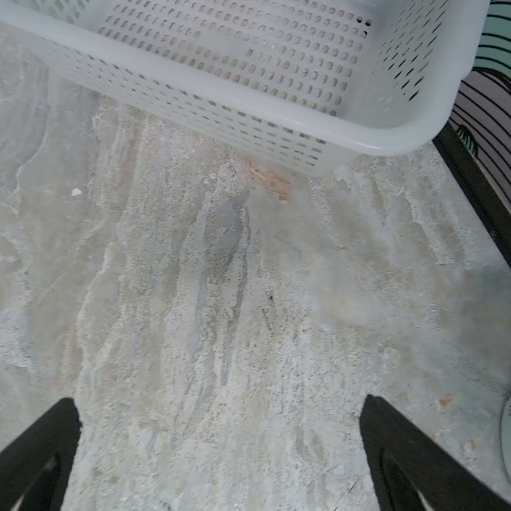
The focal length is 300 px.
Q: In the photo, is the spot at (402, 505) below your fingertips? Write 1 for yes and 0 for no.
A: 1.
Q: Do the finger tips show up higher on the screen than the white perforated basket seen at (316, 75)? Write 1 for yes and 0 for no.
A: 0.
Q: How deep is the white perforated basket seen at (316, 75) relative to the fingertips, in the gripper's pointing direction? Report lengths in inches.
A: Approximately 10.1 inches.
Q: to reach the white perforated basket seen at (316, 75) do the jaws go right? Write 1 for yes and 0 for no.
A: 1
